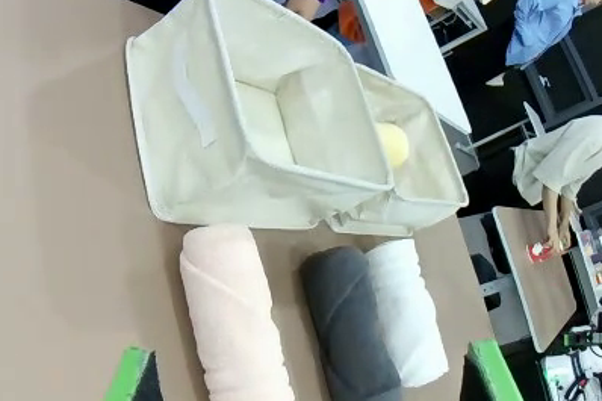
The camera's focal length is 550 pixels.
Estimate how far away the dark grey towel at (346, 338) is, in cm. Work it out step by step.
Real size ~ 7.3 cm
Edge pixels: (319, 346), (379, 330)
Apparent size = sqrt((379 - 319)**2 + (346 - 330)**2) = 62 px
Depth = focal length * real size / apparent size = 550 * 7.3 / 62 = 64.8 cm
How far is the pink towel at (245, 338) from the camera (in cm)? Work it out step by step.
Real size ~ 7.4 cm
Edge pixels: (199, 349), (277, 331)
Apparent size = sqrt((277 - 199)**2 + (349 - 331)**2) = 80 px
Depth = focal length * real size / apparent size = 550 * 7.4 / 80 = 50.9 cm
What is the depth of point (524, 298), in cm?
191.0
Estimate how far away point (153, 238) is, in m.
0.51
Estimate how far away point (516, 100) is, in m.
4.67
